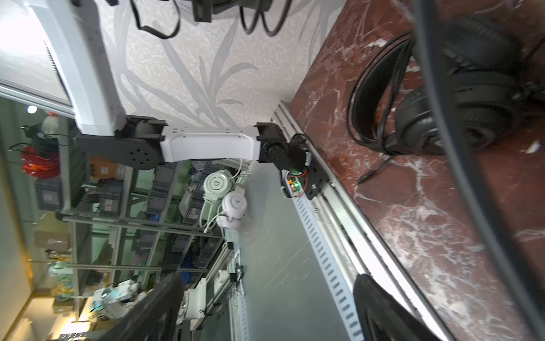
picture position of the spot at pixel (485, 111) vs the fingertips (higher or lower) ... higher
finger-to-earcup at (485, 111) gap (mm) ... 241
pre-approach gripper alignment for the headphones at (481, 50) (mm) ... right: 208 and up: 102
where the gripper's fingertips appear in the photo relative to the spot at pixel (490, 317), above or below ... above
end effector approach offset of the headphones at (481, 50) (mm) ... 148
